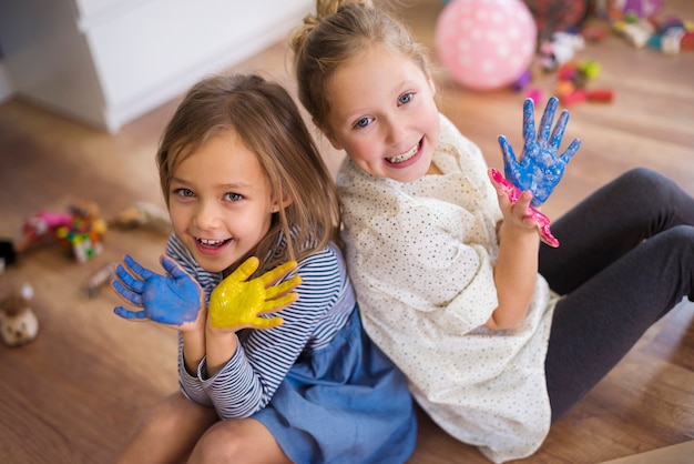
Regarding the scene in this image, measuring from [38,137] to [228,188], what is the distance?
1584mm

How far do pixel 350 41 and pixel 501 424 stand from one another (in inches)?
25.4

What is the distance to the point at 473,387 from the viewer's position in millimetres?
1217

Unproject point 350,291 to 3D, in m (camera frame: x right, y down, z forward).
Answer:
(0.01, 0.09, 1.22)

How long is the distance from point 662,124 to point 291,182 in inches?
52.9

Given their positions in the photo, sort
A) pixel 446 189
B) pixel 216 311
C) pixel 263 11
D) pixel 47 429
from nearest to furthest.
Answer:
pixel 216 311 < pixel 446 189 < pixel 47 429 < pixel 263 11

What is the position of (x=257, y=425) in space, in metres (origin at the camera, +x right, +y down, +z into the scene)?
(-0.13, 0.28, 1.13)

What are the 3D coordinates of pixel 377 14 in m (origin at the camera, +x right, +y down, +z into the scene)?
(0.04, -0.31, 1.10)

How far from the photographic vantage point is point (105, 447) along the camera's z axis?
1427 mm

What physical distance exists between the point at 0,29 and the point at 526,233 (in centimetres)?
202

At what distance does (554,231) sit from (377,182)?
41 cm

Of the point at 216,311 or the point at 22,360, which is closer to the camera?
the point at 216,311

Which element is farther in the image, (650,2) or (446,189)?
(650,2)

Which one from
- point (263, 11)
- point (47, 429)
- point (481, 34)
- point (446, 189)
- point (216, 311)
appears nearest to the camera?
point (216, 311)

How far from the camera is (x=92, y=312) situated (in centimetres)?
173

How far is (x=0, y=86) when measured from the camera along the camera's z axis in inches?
102

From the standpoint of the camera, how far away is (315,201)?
1.11 meters

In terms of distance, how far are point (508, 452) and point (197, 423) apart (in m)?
0.51

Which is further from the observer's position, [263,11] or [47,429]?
[263,11]

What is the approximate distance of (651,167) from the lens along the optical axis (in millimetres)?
1892

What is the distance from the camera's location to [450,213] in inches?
44.8

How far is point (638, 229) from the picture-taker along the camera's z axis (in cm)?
134

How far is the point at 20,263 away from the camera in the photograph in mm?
1900
